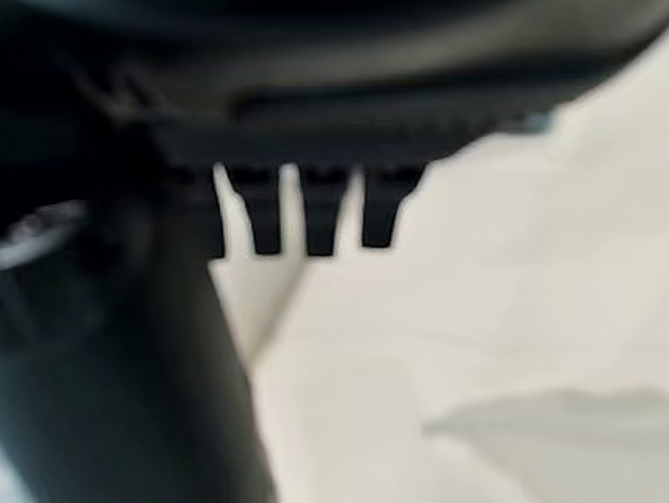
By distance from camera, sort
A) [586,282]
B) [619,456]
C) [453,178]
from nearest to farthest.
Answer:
[619,456] < [586,282] < [453,178]

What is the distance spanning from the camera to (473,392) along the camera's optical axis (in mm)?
327

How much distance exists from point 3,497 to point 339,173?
1.110 ft

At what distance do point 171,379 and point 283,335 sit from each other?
0.46 meters

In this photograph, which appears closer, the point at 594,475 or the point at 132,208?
the point at 132,208

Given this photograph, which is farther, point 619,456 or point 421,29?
point 619,456

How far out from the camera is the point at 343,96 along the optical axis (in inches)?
2.22

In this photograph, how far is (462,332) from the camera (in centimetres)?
36.3

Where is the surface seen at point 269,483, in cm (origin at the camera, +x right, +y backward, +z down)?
(-1.4, -9.8, 4.9)

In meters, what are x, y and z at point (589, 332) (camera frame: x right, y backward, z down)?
(0.157, -0.297, 0.050)

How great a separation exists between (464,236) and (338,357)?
0.16 m

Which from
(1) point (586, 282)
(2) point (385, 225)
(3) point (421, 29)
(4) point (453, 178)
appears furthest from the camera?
(4) point (453, 178)

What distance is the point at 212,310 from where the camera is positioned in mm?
79

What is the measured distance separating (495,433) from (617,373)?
3.12 inches

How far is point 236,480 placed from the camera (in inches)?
3.37

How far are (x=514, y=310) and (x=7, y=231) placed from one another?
0.33m

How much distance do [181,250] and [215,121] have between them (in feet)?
0.07

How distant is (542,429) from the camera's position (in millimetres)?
282

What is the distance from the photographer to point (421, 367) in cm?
37.1

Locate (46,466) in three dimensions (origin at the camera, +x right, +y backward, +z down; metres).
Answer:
(-0.043, -0.068, 0.032)

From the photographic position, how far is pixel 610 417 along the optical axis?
0.860 ft

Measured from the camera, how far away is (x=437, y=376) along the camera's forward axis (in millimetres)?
356
